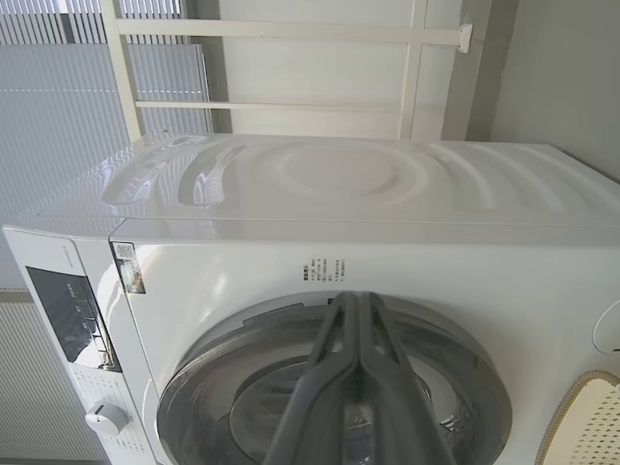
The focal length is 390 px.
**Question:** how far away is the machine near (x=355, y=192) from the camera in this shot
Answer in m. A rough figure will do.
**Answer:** Approx. 0.50 m

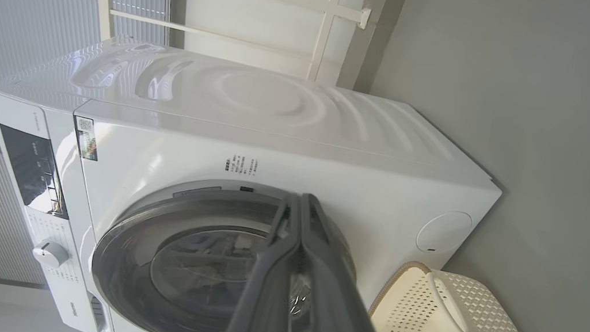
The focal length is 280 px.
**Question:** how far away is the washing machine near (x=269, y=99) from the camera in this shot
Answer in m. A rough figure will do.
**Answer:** Approx. 0.53 m

